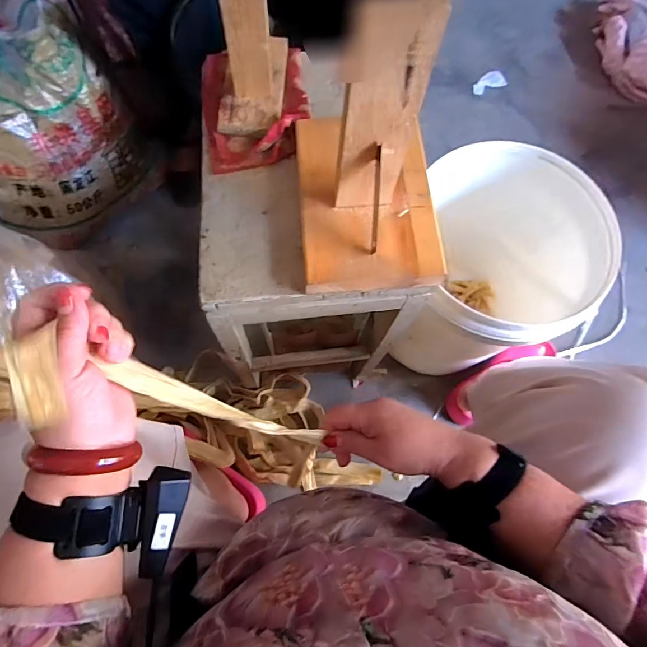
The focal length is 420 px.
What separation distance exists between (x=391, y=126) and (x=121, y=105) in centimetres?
70.2

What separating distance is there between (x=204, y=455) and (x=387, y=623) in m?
0.533

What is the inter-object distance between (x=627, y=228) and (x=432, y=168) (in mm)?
515

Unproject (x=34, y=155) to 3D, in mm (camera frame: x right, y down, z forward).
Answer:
(-527, -304, 738)

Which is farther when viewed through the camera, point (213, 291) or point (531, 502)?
point (213, 291)

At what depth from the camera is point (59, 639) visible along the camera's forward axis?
220mm

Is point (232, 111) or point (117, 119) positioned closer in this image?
point (232, 111)

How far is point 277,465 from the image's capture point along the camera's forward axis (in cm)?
78.1

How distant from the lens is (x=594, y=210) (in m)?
0.639

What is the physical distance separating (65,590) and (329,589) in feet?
0.525

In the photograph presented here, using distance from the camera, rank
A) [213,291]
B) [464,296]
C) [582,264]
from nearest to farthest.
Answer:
[213,291], [582,264], [464,296]

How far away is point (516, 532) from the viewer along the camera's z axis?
327 mm

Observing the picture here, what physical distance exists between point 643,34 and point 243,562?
1.502m

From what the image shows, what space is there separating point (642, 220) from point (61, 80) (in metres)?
1.264

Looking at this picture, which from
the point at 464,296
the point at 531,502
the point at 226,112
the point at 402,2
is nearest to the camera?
the point at 531,502

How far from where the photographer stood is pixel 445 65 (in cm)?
124.4

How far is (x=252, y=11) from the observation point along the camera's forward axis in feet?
1.384

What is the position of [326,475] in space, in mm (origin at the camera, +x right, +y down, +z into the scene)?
(4, 297, 800)

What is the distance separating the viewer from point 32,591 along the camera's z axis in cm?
22.4

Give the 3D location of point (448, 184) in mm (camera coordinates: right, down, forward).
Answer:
(242, -271, 857)

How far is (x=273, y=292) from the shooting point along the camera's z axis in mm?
434

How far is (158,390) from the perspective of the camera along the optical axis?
0.310 meters

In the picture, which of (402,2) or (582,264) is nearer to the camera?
(582,264)
